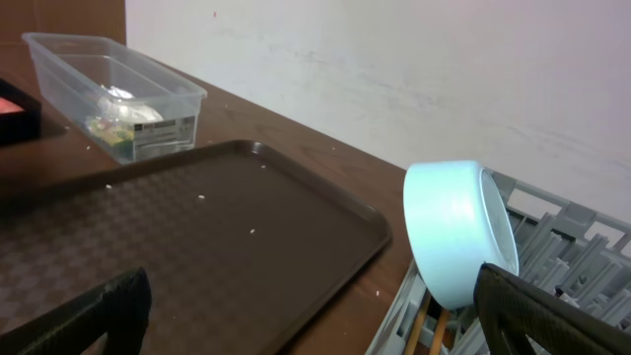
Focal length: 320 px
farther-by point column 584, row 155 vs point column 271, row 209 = 6.7 centimeters.
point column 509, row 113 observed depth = 51.1 centimeters.
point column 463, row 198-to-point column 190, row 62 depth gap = 61.8 centimeters.
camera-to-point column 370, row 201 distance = 49.3 centimeters.
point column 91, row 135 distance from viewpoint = 45.8 centimeters.
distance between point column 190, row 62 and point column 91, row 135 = 44.1 centimeters.
